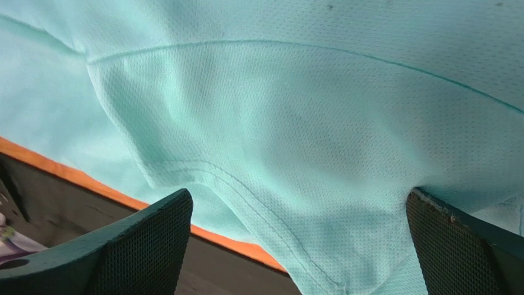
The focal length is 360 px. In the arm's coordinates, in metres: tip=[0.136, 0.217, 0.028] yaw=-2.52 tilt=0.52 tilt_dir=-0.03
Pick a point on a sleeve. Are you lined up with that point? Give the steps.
Sleeve: at (303, 175)
Spot straight below the gripper: (312, 175)
Error right in the picture ≈ -0.005 m
Error up in the picture ≈ -0.002 m
Picture right, in the arm's axes = (cos(yaw), sin(yaw)) = (cos(-2.52), sin(-2.52)) = (-0.813, -0.582)
Picture up, in the arm's axes = (-sin(yaw), cos(yaw)) = (0.582, -0.813)
Move = error right × picture right + error up × picture up = -0.005 × (-0.813, -0.582) + (-0.002) × (0.582, -0.813) = (0.003, 0.005) m
Target = tip + move = (0.136, 0.217) + (0.003, 0.005) = (0.139, 0.222) m
Length of the move = √(0.003² + 0.005²) = 0.006 m
Lined up (within 0.02 m)? 0.006 < 0.02, so yes
